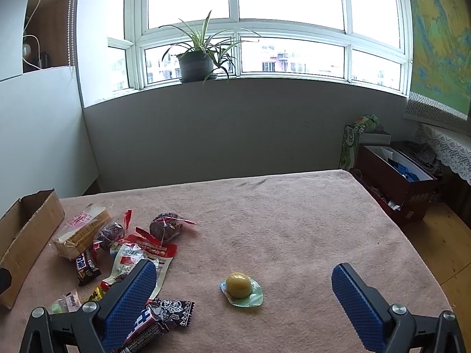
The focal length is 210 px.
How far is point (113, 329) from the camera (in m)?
0.059
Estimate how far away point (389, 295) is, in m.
0.182
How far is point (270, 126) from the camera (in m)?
0.798
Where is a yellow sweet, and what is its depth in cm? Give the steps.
Pixel: (238, 283)
Endpoints: (226, 286), (251, 283)
Apparent size = sqrt((251 - 226)^2 + (286 - 283)^2) = 25 px
Actual size: about 2.5 cm
Depth = focal length * actual size / apparent size = 210 * 2.5 / 25 = 21.0 cm
